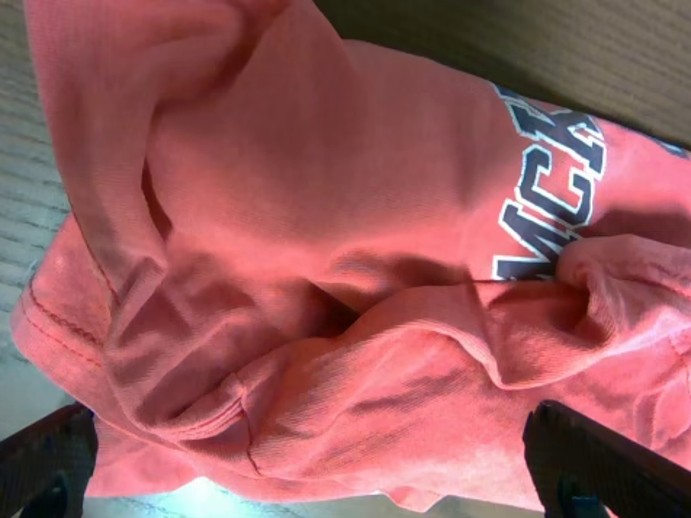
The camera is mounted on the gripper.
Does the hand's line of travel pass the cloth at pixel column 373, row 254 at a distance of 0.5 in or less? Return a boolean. False
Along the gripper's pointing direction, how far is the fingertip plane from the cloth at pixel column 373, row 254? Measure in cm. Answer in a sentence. Looking down the gripper's axis, the fingertips are behind the cloth at pixel column 373, row 254 by 4.8 cm.
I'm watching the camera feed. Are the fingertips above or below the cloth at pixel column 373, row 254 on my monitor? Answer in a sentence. In the picture, the fingertips are below the cloth at pixel column 373, row 254.
